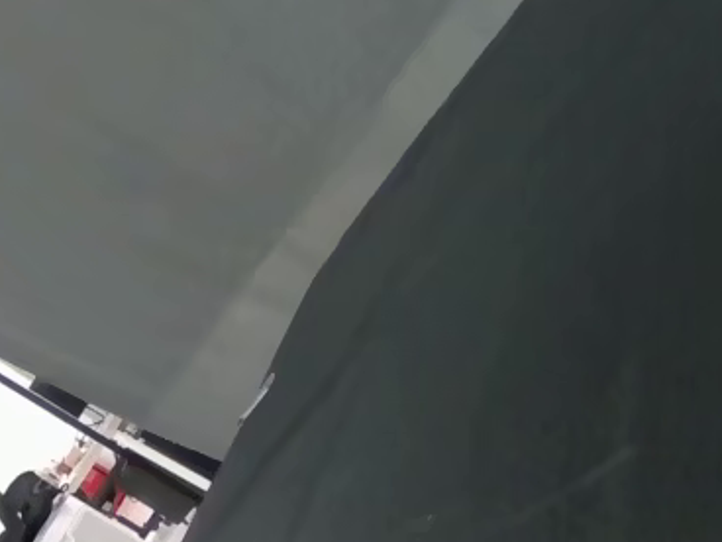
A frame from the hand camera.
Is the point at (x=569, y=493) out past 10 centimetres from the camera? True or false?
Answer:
true
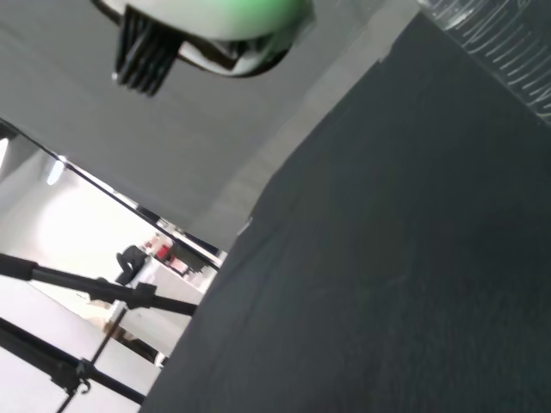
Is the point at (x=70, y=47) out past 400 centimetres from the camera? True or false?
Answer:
false
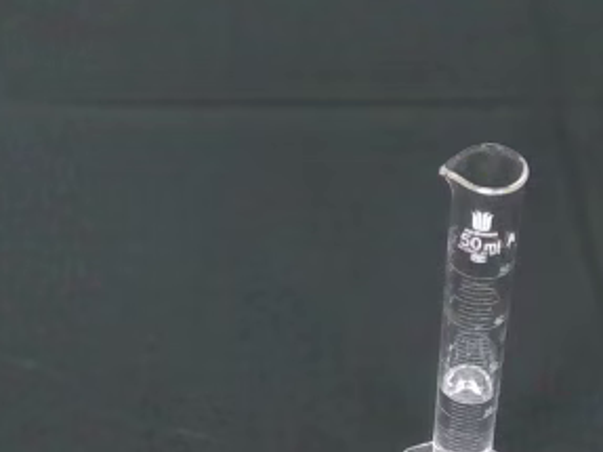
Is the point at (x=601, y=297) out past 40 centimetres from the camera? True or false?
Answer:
true
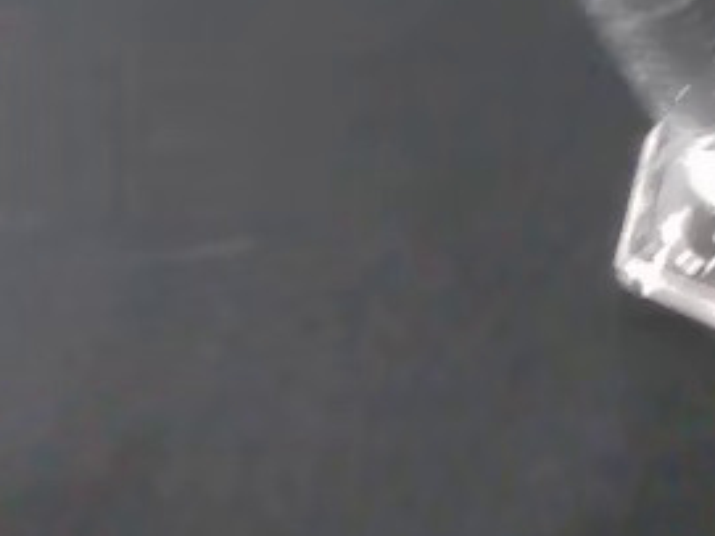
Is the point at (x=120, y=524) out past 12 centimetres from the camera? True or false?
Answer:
true
